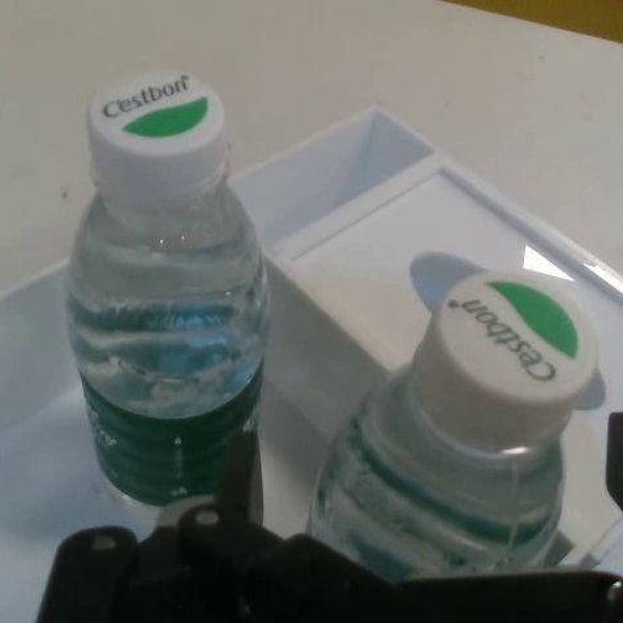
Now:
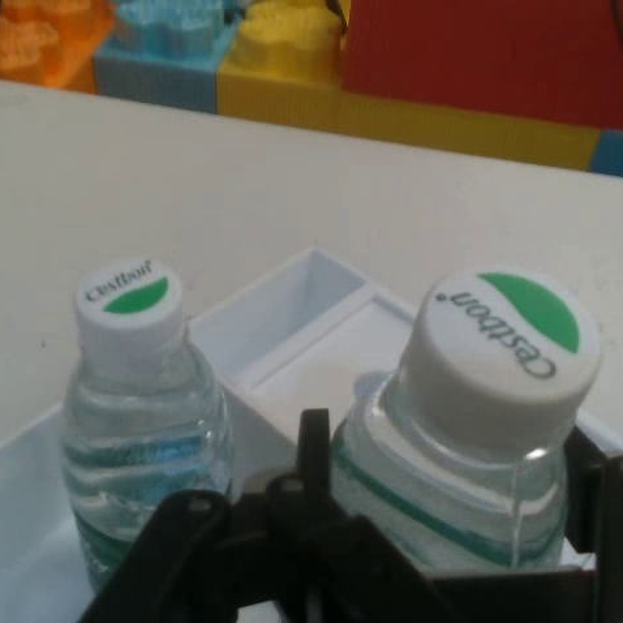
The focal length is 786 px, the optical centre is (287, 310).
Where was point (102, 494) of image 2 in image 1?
[113, 360]
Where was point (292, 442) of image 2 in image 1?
[337, 325]
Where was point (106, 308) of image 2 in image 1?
[127, 128]
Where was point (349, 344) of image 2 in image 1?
[410, 220]
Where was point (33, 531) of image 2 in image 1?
[39, 393]
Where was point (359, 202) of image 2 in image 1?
[426, 66]
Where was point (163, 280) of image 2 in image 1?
[202, 101]
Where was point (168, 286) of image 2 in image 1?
[208, 109]
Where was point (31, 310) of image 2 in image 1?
[53, 155]
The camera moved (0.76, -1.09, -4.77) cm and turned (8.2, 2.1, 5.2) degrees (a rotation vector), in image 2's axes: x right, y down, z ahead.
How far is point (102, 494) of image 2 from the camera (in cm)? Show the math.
In image 1: (113, 360)
Lens distortion: small
With the camera's turn undone = (113, 360) rotated by (-8.2, -2.1, -5.2) degrees = (89, 493)
Disparity in x = 89 - 102 = -13 px
Pixels from centre = 89 - 287 = -198 px
Depth = (focal length * move right - pixels from centre * move ahead) / disparity = (786 * 0.76 - (-198) * (-4.77)) / (-13) = (597.36 - 944.46) / (-13) = -347.1 / (-13) = 26.7 cm
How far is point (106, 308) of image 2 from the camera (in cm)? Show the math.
In image 1: (127, 128)
Lens distortion: small
With the camera's turn undone = (127, 128) rotated by (-8.2, -2.1, -5.2) degrees = (90, 259)
Disparity in y = 259 - 308 = -49 px
Pixels from centre = 259 - 310 = -51 px
Depth = (focal length * move down - pixels from centre * move ahead) / disparity = (786 * (-1.09) - (-51) * (-4.77)) / (-49) = (-856.74 - 243.27) / (-49) = -1100.01 / (-49) = 22.4 cm
